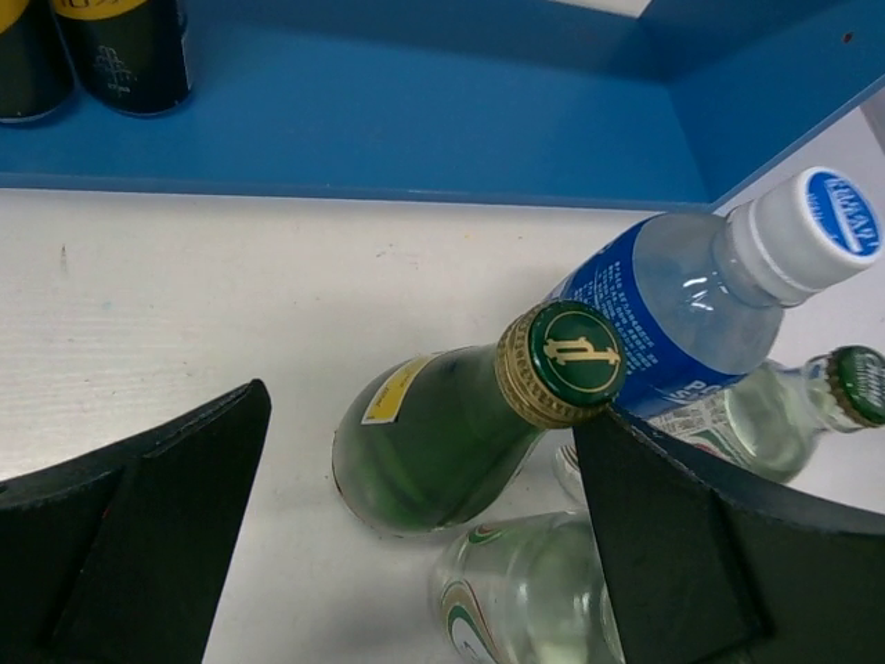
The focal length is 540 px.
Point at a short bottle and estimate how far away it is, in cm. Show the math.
Position in the image: (696, 289)
Edges: (686, 213), (770, 346)
Size in pixels = √((770 − 686)² + (346 − 213)²) = 157 px
True size ≈ 4.8 cm
Distance from the camera = focal length × true size / size in pixels = 540 × 4.8 / 157 = 16.5 cm
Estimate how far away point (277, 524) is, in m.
0.26
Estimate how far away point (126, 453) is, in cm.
9.5
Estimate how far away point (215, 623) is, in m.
0.23
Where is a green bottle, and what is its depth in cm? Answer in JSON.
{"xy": [437, 435], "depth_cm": 15.4}
